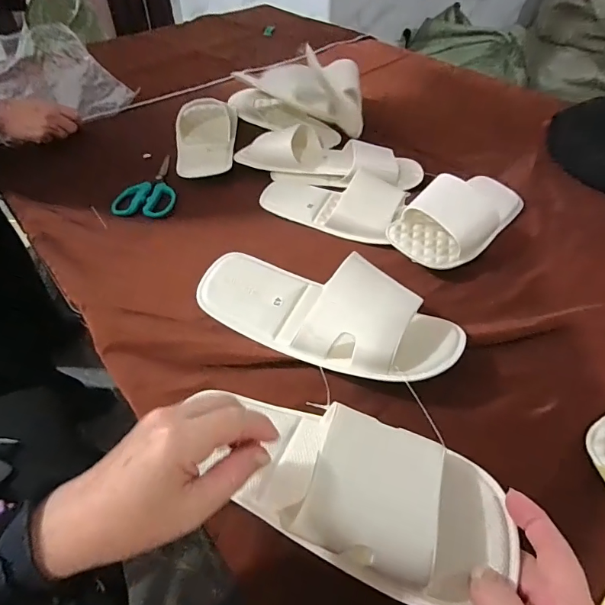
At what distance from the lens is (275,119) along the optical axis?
853 millimetres

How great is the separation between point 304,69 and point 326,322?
49.7 cm

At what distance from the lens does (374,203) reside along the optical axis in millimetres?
572

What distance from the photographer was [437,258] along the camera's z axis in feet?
1.72

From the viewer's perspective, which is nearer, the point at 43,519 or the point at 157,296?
the point at 43,519

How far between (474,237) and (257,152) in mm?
357

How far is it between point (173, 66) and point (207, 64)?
91mm

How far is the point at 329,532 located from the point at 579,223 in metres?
0.56

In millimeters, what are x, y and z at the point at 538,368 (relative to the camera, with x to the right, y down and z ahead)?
(240, 67, 451)

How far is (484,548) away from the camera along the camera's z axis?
0.28m

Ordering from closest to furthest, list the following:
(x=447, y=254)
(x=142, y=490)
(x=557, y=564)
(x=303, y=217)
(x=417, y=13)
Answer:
(x=142, y=490) < (x=557, y=564) < (x=447, y=254) < (x=303, y=217) < (x=417, y=13)

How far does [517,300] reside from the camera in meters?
0.52

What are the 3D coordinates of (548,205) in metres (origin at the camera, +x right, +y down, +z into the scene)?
(0.353, -0.139, 0.638)

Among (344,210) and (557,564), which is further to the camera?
(344,210)

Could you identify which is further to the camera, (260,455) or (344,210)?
(344,210)

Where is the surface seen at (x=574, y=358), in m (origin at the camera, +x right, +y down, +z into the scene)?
(0.282, 0.059, 0.462)

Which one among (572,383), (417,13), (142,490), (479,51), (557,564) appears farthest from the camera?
(417,13)

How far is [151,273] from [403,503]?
45.1 centimetres

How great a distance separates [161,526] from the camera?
0.779 ft

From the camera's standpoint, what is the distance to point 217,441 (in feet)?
0.82

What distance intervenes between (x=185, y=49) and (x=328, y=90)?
66.0 cm

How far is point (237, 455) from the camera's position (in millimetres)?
261

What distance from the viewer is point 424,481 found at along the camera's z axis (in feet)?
0.94
